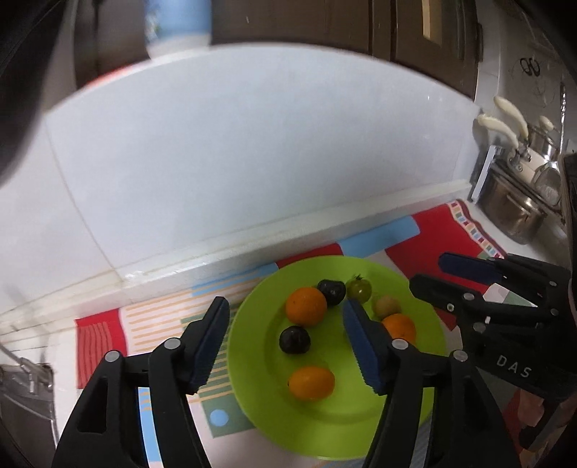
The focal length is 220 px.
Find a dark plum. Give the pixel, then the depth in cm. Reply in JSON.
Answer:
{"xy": [332, 292], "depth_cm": 21.8}

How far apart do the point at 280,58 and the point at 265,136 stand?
74 mm

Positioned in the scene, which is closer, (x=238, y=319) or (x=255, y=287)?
(x=238, y=319)

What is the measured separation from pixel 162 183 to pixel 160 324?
0.500ft

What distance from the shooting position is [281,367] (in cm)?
18.0

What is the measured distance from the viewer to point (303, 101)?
16.9cm

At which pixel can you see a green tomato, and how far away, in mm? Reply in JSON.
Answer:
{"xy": [358, 288], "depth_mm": 220}

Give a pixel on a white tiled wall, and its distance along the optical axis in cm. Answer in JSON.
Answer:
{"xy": [252, 162], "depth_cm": 19.3}

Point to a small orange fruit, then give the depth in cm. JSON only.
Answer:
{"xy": [311, 383], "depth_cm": 14.9}

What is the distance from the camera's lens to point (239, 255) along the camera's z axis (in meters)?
0.24

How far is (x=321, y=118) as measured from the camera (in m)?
0.19

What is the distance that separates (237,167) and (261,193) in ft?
0.13

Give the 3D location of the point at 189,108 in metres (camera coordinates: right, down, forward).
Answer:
(-0.075, -0.106, 0.137)

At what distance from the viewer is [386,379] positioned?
62 mm

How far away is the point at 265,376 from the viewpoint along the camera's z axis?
0.556ft

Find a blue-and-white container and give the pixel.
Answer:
[177,28]

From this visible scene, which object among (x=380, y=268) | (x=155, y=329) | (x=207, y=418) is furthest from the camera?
(x=380, y=268)

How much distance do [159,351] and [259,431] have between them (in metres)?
0.14

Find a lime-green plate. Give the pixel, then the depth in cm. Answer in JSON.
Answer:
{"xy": [335, 428], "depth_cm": 13.3}

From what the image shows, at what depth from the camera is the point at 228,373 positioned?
0.536 ft

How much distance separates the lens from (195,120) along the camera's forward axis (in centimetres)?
14.5

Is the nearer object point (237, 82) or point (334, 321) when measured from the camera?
point (237, 82)

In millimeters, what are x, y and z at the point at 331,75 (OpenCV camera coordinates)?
(42, -157, 158)
